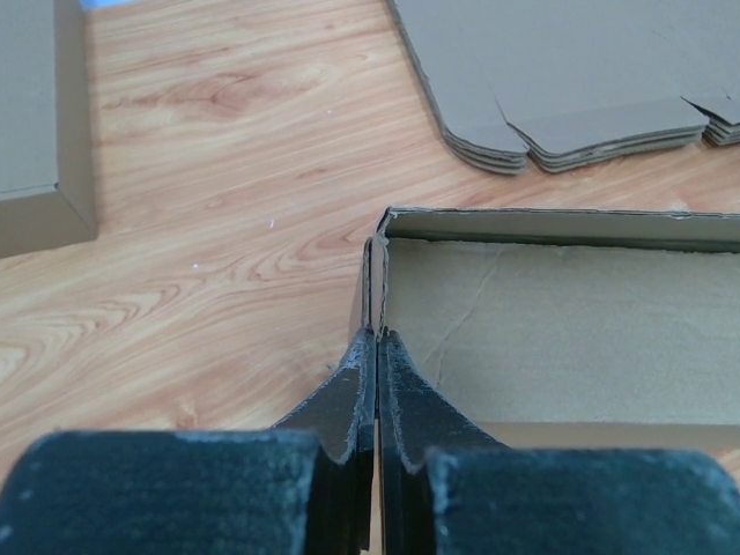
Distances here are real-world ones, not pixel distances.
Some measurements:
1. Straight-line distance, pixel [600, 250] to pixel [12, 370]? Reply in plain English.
Going straight from pixel [600, 250] to pixel [12, 370] covers 350 mm.
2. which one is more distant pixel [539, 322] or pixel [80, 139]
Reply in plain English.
From the camera's viewpoint, the farther of pixel [539, 322] and pixel [80, 139] is pixel [80, 139].
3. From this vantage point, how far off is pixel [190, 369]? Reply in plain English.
Pixel [190, 369] lies at roughly 329 mm from the camera.
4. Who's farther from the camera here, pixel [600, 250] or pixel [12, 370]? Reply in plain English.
Depth comparison of pixel [600, 250] and pixel [12, 370]: the farther is pixel [12, 370].
